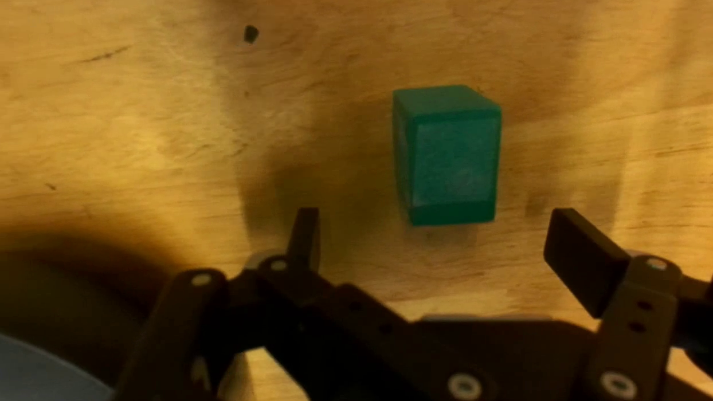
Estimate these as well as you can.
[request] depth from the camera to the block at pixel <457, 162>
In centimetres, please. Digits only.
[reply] 12.0
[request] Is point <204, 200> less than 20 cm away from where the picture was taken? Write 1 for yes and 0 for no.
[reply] 1
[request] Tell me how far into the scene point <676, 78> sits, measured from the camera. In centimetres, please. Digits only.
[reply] 15.3
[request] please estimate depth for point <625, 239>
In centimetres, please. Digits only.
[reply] 17.6
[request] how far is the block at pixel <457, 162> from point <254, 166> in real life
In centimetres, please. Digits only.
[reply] 8.0
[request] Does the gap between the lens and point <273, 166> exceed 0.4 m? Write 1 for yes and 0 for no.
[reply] 0
